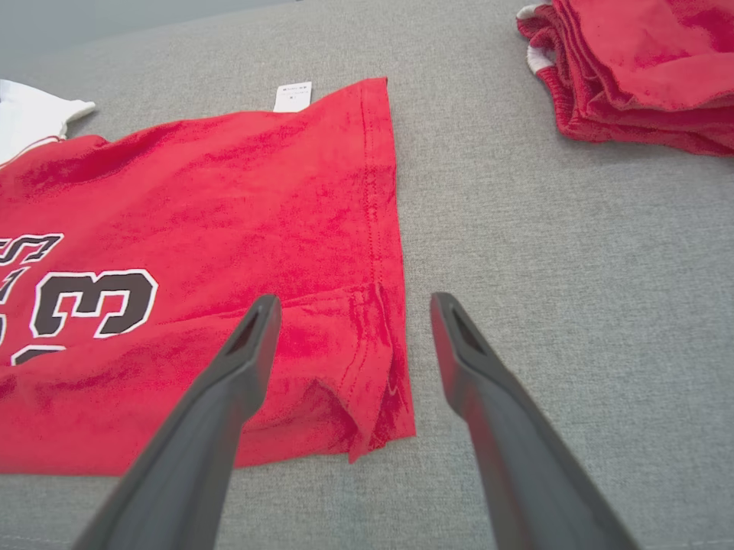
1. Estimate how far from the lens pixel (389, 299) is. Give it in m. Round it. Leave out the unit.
0.19
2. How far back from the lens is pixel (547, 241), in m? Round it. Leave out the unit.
0.21
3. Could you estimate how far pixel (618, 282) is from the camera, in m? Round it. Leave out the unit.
0.19
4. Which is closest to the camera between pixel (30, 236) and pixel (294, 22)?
pixel (30, 236)
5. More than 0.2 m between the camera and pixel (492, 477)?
no
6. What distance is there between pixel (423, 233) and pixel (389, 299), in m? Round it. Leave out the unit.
0.05
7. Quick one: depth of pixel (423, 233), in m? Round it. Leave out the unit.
0.21
